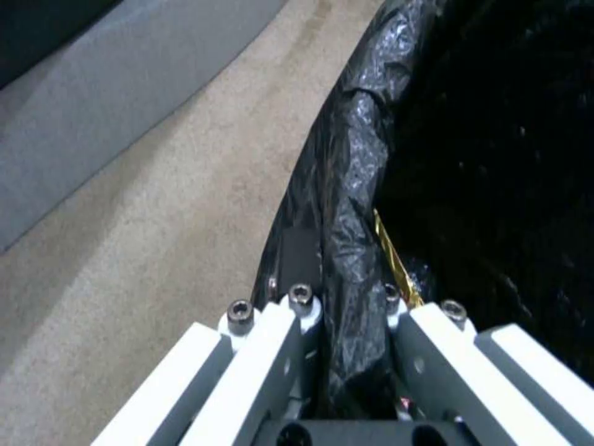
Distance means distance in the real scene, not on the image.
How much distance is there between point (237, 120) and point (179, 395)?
61.0 centimetres

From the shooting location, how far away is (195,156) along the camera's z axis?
57.9 centimetres

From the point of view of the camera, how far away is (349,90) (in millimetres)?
124

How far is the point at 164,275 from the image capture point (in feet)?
1.523

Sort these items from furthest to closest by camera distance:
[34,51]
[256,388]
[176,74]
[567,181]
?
[176,74] → [34,51] → [567,181] → [256,388]

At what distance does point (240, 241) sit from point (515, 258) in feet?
1.261

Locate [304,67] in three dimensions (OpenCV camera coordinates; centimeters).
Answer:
(2.2, -29.4, 76.1)

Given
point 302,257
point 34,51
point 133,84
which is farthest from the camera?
point 133,84

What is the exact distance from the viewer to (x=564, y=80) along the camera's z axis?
6.40 inches

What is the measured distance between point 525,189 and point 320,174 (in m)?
0.158

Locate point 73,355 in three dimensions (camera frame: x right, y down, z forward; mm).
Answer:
(-297, 132, 398)

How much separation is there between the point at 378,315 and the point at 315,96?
2.199ft

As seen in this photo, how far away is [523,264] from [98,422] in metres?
0.463

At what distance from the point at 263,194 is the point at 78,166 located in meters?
0.305

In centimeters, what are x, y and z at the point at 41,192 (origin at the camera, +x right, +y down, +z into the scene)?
(-38.6, -3.5, 45.3)

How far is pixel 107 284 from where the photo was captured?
44.6 cm

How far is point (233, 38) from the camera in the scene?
68.6 centimetres

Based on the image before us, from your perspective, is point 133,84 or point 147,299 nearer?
point 147,299

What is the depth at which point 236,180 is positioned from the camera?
1.854 feet

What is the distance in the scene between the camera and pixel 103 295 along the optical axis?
43.8 cm

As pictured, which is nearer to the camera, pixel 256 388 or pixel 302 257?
pixel 256 388

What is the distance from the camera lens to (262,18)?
76.1 centimetres

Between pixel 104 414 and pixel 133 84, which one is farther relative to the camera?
pixel 133 84
